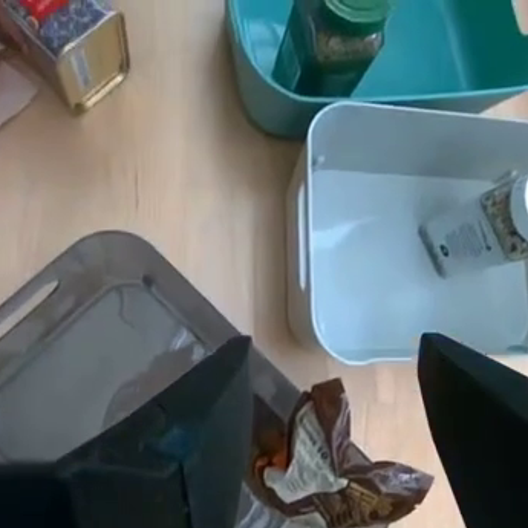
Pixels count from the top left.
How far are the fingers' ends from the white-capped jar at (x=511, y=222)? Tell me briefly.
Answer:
Close to 7.7 inches.
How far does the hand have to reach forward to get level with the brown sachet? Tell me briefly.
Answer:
3.4 inches.
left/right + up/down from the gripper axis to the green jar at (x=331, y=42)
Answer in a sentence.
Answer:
Move 0.5 inches right and 3.1 inches up.
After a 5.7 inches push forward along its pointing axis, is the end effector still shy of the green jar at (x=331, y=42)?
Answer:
Yes.
